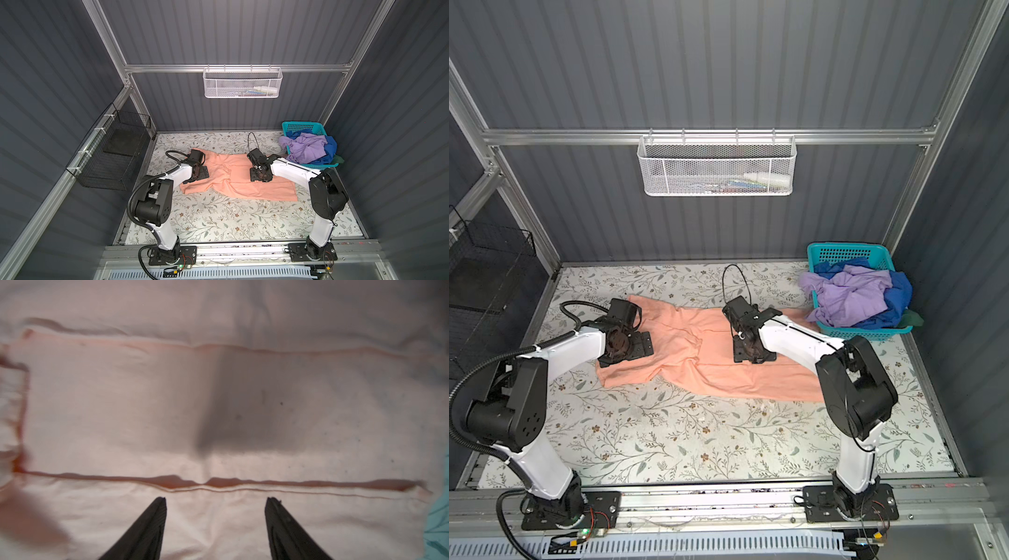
| alignment offset from the gripper axis to the peach t-shirt at <97, 401> | 96mm left, 40mm up. |
| gripper advance to level with the peach t-shirt at <97, 401> | 60mm. |
